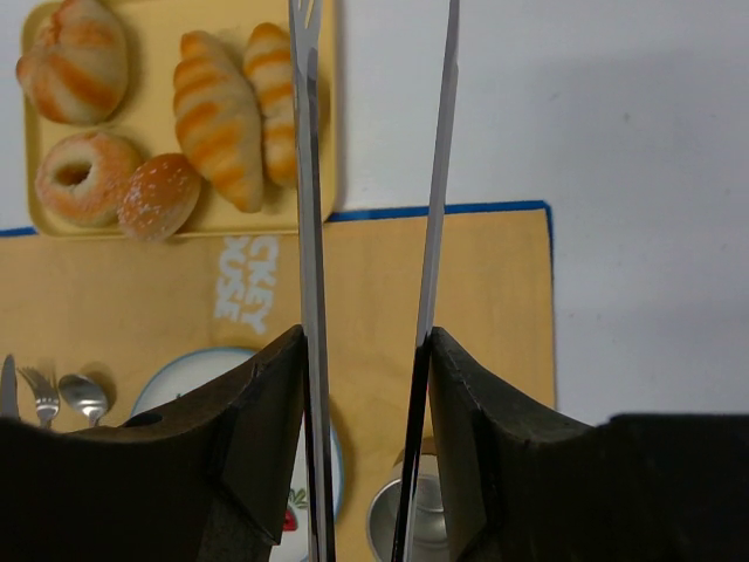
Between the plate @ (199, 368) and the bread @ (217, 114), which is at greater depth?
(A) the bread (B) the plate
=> B
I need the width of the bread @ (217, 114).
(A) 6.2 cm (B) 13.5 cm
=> A
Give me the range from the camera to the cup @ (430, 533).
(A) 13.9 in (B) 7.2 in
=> A
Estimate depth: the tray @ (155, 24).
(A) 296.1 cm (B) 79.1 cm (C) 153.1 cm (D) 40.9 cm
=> D
